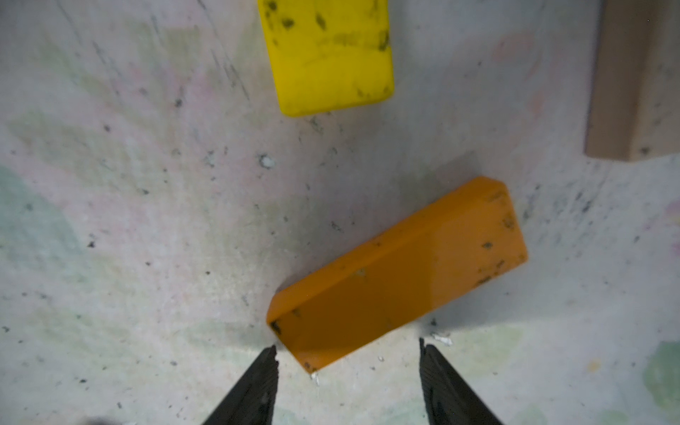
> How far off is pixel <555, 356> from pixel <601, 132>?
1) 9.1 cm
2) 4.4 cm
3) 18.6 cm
1
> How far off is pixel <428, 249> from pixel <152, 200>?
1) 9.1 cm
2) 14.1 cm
1
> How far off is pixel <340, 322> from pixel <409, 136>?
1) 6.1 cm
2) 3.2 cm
1
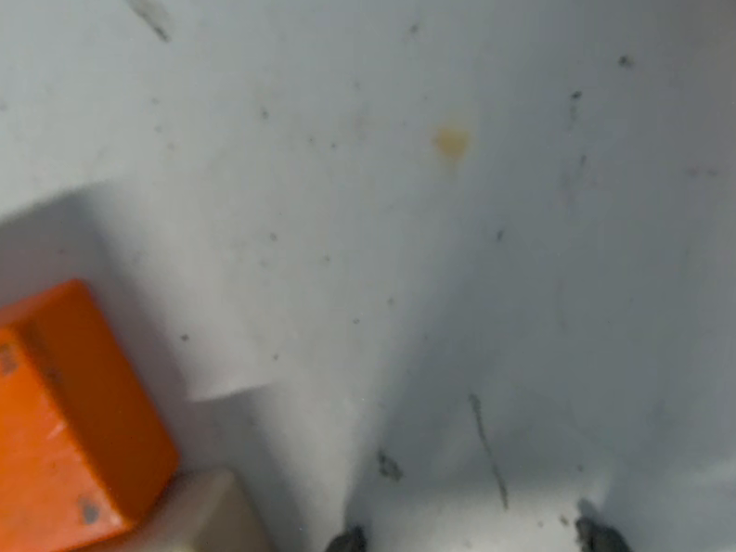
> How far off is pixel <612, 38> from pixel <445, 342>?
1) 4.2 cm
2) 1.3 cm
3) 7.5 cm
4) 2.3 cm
1
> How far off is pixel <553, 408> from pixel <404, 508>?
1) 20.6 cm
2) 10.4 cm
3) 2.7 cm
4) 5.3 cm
3
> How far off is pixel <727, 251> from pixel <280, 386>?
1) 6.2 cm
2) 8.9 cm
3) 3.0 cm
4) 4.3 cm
1
